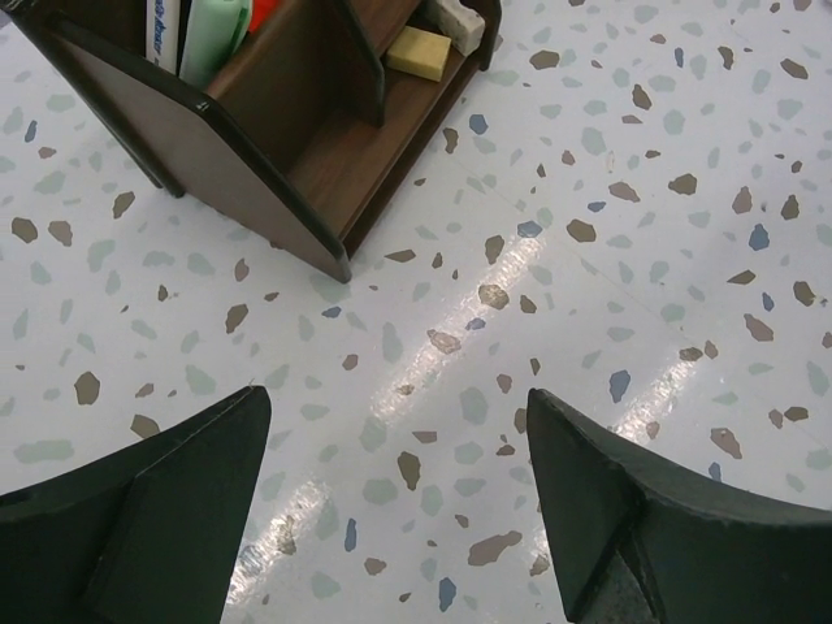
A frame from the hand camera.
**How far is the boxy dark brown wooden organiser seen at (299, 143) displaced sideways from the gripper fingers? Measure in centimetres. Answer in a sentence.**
For the fingers to line up with the boxy dark brown wooden organiser seen at (299, 143), the hand should shift 5.6cm left.

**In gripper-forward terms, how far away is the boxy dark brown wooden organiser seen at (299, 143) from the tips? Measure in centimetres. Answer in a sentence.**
The remaining forward travel before the fingers are even with the boxy dark brown wooden organiser seen at (299, 143) is 16.4cm.

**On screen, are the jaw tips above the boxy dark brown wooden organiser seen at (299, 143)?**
No.

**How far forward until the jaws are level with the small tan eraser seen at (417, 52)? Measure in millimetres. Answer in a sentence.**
In the pointing direction, the distance still to close between the jaws and the small tan eraser seen at (417, 52) is 214mm.

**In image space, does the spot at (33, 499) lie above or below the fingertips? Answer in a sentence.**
The spot at (33, 499) appears below the fingertips in the image.

